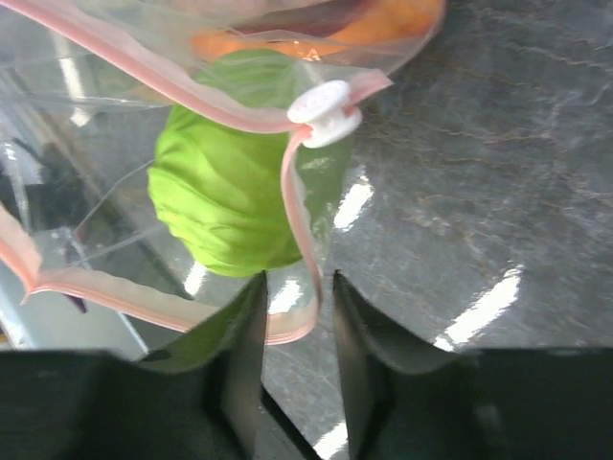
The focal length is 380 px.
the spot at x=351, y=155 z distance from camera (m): 0.28
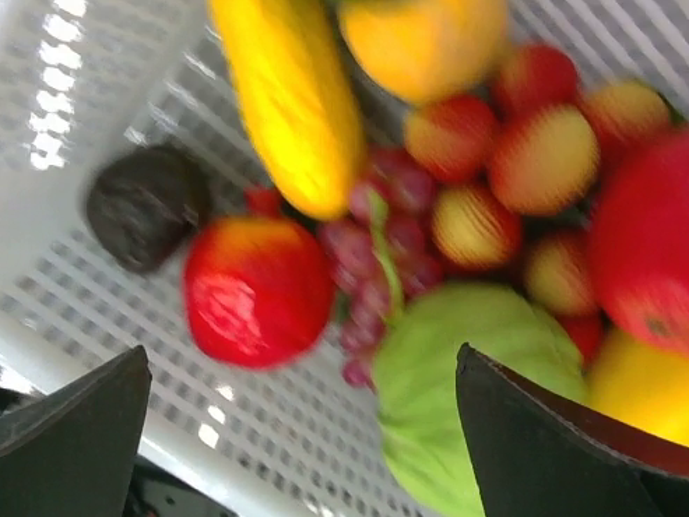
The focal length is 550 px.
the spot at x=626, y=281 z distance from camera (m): 0.20
